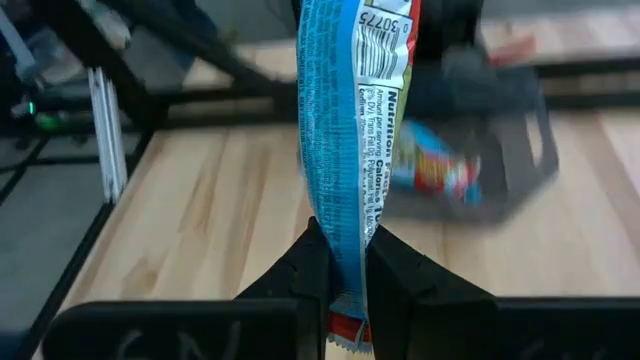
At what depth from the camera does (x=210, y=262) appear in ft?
1.050

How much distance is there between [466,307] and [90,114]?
2.002 feet

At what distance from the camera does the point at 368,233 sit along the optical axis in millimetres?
87

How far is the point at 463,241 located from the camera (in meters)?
0.284

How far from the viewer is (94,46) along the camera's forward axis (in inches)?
13.93

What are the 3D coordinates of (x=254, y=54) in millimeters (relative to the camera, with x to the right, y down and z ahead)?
(-101, -197, 522)

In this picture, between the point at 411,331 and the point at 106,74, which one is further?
the point at 106,74

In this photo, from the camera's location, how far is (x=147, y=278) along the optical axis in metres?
0.323

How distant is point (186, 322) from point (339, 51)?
2.61 inches

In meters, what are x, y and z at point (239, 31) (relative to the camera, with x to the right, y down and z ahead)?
(-0.520, -0.969, 2.159)

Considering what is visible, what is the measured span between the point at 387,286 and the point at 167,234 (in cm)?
33.2

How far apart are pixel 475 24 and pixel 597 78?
0.567 ft

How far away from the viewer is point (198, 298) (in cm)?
30.1

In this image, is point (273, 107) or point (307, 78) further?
point (273, 107)

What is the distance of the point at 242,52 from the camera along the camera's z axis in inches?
21.02

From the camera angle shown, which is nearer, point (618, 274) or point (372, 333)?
point (372, 333)

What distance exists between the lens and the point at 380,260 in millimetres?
76

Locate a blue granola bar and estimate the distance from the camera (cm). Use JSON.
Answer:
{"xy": [345, 120], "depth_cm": 8.1}
